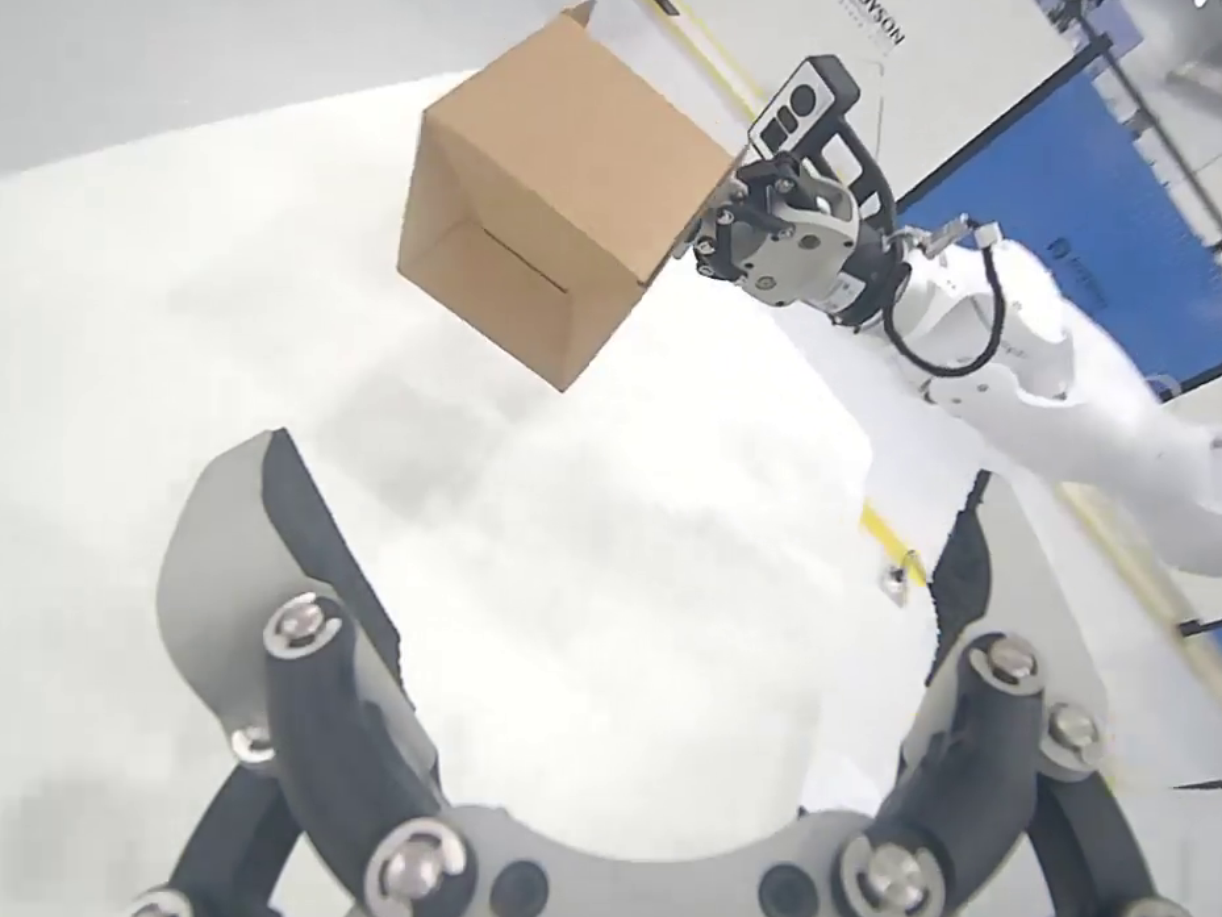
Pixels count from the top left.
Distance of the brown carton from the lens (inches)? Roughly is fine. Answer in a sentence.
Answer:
In camera coordinates, the brown carton has a depth of 7 inches.
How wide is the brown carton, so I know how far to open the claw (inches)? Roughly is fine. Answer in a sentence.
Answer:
A grasp on the brown carton requires a jaw opening of about 3 inches.
